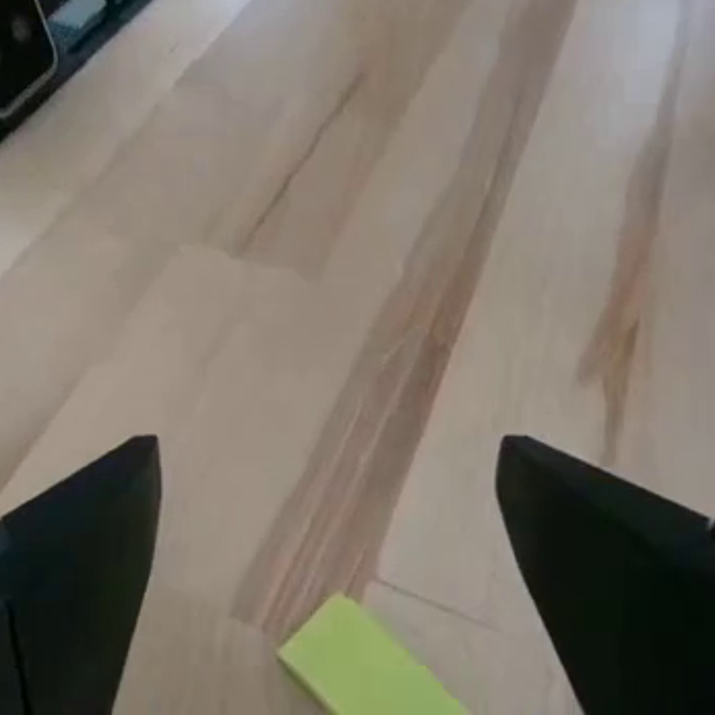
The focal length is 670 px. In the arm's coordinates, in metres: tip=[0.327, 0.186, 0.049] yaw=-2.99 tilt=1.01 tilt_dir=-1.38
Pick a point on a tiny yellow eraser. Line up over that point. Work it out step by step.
Tiny yellow eraser: pixel (346, 656)
Going straight down, the gripper lands at: (324, 580)
Error right in the picture ≈ 0.004 m
Error up in the picture ≈ -0.017 m
Picture right, in the arm's axes = (cos(yaw), sin(yaw)) = (cos(-2.99), sin(-2.99)) = (-0.989, -0.151)
Picture up, in the arm's axes = (-sin(yaw), cos(yaw)) = (0.151, -0.989)
Move = error right · picture right + error up · picture up = 0.004 · (-0.989, -0.151) + (-0.017) · (0.151, -0.989) = (-0.007, 0.016) m
New position = tip + move = (0.327, 0.186) + (-0.007, 0.016) = (0.320, 0.202) m
Length of the move = √((-0.007)² + 0.016²) = 0.017 m
Lined up to begin with (within 0.02 m)? 0.017 < 0.02, so yes
